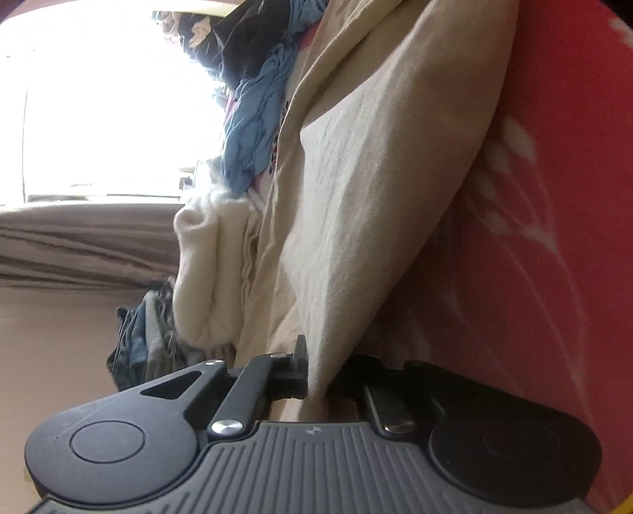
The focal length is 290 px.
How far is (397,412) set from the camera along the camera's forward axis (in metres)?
0.062

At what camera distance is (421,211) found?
8.2 centimetres

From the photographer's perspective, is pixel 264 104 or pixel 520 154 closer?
pixel 520 154

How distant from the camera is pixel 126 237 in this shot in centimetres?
139.8

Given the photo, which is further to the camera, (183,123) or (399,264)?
(183,123)

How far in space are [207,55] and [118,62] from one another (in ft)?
3.272

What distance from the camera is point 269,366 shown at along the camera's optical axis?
0.090 metres

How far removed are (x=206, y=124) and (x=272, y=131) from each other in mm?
2273

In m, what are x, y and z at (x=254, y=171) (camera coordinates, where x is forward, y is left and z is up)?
(0.336, 0.073, 0.120)

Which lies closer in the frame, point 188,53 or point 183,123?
point 188,53

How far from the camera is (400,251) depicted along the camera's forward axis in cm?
8.5

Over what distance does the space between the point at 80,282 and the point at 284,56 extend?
1.808 m

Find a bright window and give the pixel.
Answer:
(110,102)

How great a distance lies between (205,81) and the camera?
1788 millimetres

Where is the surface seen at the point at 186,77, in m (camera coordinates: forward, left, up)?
(1.734, 0.978, 1.478)

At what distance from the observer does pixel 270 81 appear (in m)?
0.273

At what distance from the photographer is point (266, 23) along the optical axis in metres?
0.228

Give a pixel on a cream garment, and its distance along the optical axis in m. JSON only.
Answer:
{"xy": [205, 273], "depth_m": 0.324}

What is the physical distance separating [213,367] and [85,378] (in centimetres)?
162.0
